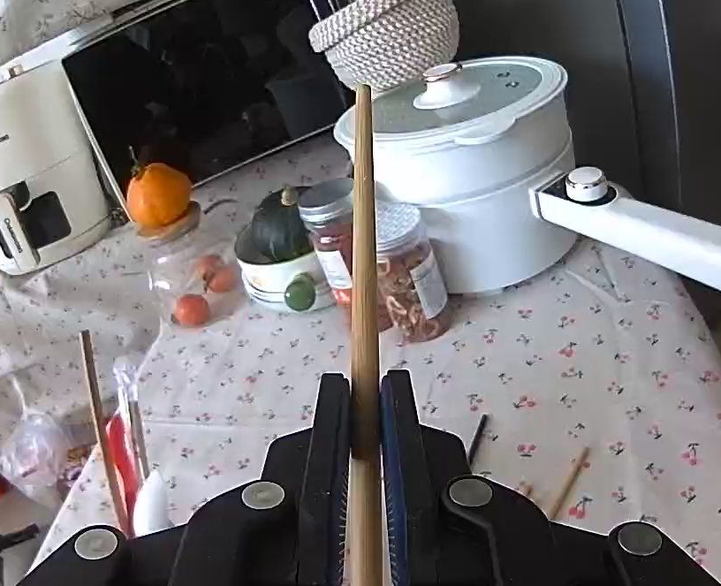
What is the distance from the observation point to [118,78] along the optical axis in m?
0.61

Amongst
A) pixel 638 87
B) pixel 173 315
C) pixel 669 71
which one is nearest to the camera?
pixel 669 71

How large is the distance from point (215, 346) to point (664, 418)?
0.46 metres

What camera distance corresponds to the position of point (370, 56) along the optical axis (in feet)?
1.74

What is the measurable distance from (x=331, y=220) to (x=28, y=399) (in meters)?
0.65

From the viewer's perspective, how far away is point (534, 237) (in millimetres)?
481

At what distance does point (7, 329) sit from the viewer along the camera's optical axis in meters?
0.73

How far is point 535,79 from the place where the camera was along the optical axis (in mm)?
471

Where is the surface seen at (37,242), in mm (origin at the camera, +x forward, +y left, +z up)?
(703, 478, 66)

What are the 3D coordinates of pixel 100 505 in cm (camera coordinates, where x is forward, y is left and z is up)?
(44.7, 24.5, -20.5)

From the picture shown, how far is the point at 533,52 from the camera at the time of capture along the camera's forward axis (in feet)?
2.35

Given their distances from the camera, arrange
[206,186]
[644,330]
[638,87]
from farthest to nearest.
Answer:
1. [206,186]
2. [638,87]
3. [644,330]

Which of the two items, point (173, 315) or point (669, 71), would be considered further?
point (173, 315)

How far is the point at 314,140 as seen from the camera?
77.7 cm

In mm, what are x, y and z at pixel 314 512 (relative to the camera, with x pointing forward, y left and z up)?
(79, 7, -34)

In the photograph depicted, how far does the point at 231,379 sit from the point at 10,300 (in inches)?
18.09

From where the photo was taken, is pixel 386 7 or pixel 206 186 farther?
pixel 206 186

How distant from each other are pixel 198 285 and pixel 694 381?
56.0 centimetres

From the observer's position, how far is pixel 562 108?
0.46 m

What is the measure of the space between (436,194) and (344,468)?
387 millimetres

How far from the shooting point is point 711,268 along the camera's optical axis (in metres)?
0.32
